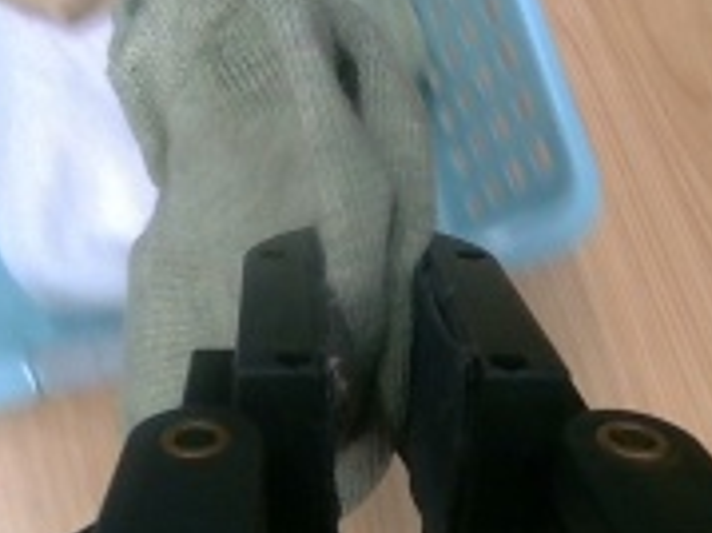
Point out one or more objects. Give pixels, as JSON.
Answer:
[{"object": "grey-green sock", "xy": [272, 105]}]

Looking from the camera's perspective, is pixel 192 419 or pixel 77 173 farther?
pixel 77 173

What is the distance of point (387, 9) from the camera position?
11.19 inches

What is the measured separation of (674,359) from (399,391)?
233 mm

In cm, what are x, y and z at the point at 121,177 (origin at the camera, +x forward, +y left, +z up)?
(25.9, 7.2, 2.7)

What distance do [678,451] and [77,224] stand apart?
212 millimetres

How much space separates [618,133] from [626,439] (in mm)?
267

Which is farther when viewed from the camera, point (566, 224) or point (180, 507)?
point (566, 224)

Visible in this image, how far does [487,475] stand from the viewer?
79mm

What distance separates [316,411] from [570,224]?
15.6 centimetres

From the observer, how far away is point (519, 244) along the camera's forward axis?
8.56 inches

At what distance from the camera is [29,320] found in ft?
0.869

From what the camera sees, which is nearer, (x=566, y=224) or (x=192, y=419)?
(x=192, y=419)

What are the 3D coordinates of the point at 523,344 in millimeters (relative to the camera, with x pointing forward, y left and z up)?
(83, -15, -7)

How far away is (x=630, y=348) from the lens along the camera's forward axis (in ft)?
1.013

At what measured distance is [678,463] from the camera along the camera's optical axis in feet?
0.235

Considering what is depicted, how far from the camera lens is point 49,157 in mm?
252

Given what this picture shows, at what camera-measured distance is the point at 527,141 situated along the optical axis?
0.244 m
